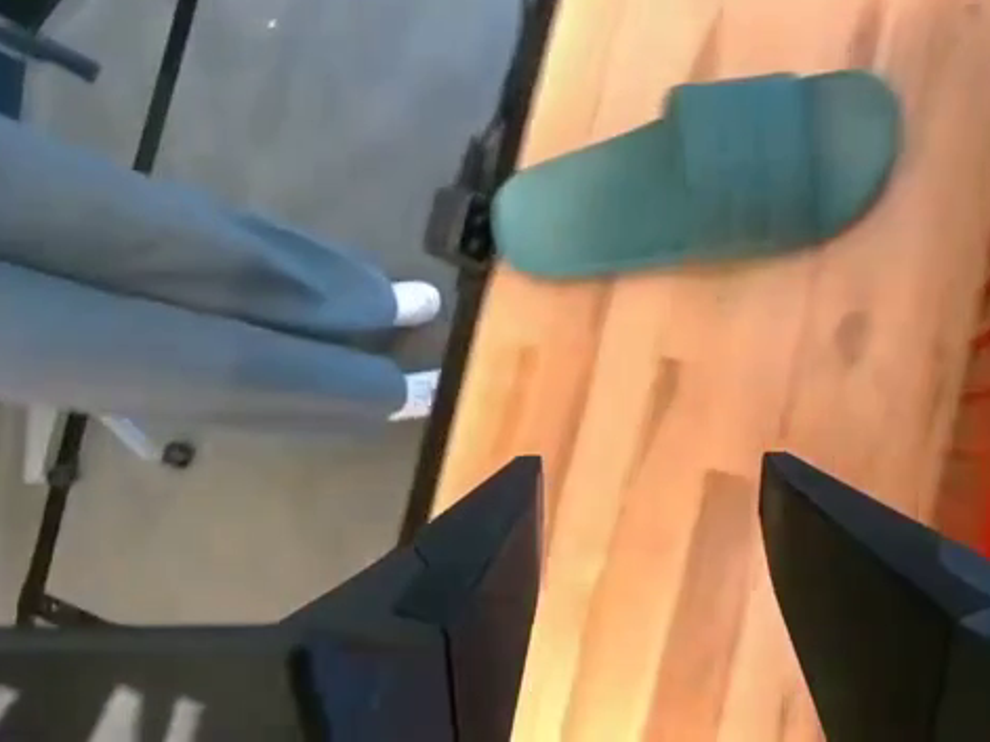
Exceeds 8 cm in width: the slide?
1: No
2: Yes
=> 2
Okay, and how long is the slide?
1: 25.3 cm
2: 6.8 cm
3: 13.1 cm
4: 3.5 cm
=> 1
